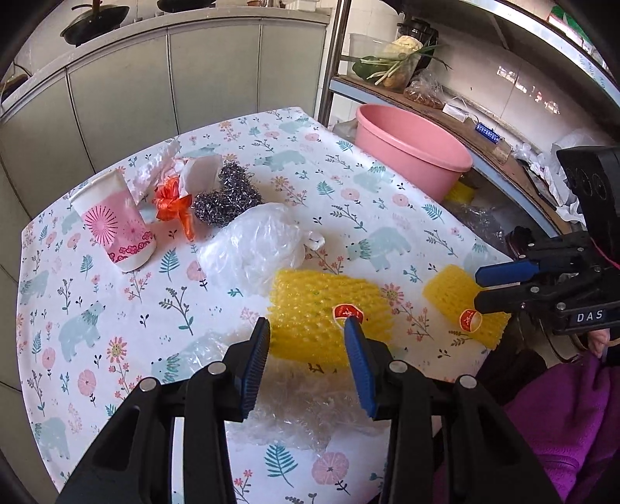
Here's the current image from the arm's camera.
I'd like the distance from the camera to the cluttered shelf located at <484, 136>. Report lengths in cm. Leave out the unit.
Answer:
44.1
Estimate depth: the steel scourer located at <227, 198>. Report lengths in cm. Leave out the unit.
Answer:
17.5
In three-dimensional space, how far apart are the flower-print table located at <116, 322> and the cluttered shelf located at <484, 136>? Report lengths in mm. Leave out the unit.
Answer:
794
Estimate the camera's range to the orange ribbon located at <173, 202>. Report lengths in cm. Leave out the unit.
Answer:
16.4
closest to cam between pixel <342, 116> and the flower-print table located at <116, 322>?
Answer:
flower-print table located at <116, 322>
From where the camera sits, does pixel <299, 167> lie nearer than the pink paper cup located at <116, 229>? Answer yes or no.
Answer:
No.
